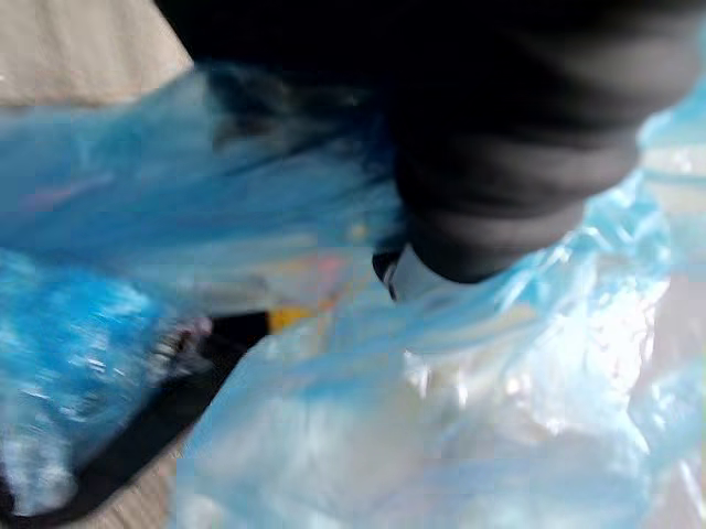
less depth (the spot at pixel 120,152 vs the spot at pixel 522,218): The spot at pixel 522,218.
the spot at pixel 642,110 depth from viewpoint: 13 cm.
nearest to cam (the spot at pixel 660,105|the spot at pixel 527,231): The spot at pixel 527,231.
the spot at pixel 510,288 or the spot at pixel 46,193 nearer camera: The spot at pixel 510,288.
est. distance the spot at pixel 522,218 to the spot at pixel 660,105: 10 cm.
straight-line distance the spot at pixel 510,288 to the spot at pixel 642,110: 9 cm.
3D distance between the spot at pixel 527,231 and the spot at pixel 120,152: 15 cm.
